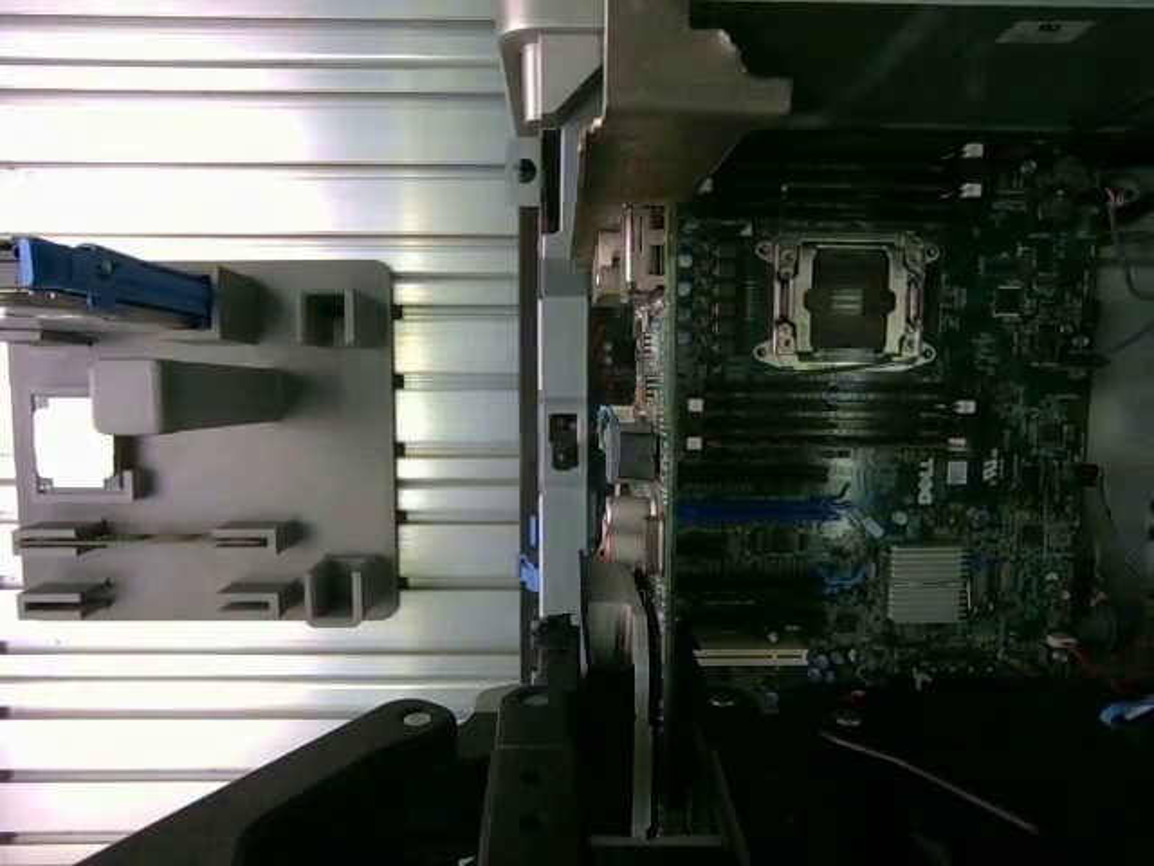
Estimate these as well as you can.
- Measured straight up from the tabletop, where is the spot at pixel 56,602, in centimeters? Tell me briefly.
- Its height is 3.0 centimetres.
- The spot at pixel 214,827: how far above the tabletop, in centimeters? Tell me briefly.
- It's 33.9 centimetres up.
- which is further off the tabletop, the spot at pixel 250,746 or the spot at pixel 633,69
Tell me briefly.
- It's the spot at pixel 633,69.
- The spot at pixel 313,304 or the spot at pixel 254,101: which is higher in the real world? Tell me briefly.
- The spot at pixel 313,304 is higher.
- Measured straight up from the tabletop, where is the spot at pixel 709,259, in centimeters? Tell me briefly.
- It's 1.7 centimetres up.
